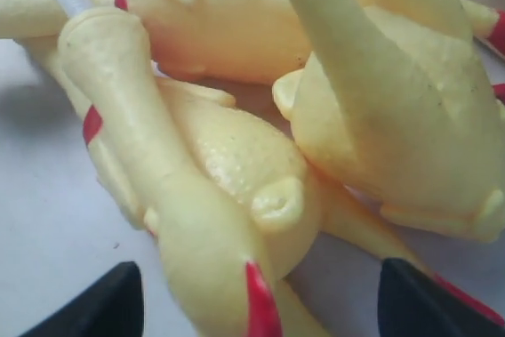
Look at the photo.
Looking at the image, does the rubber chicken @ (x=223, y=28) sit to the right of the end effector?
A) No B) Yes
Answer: A
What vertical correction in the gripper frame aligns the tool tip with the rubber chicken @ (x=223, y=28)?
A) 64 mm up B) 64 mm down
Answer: A
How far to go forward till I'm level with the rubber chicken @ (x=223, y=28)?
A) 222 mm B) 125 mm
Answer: B
